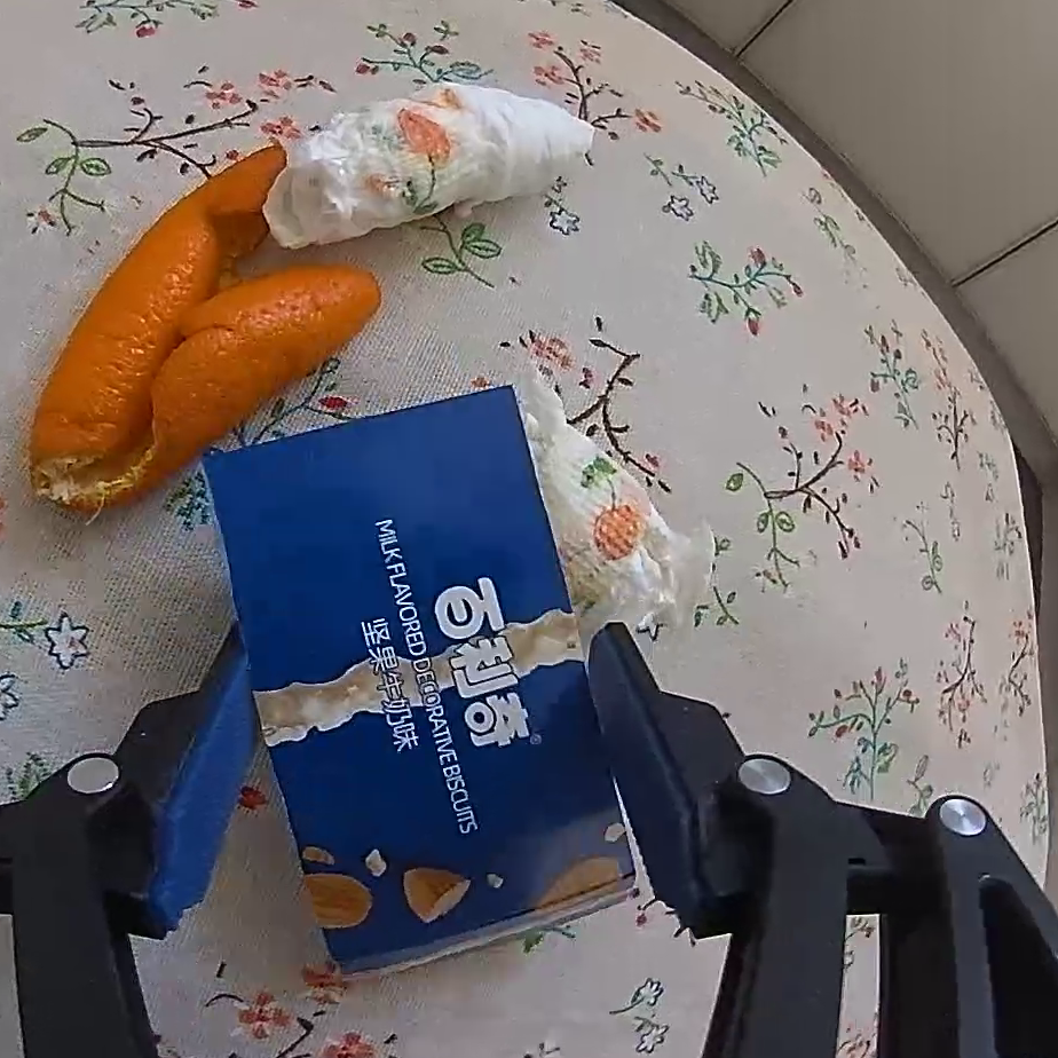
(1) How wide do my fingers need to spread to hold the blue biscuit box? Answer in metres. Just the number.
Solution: 0.053
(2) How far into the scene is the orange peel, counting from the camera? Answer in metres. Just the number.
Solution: 0.117
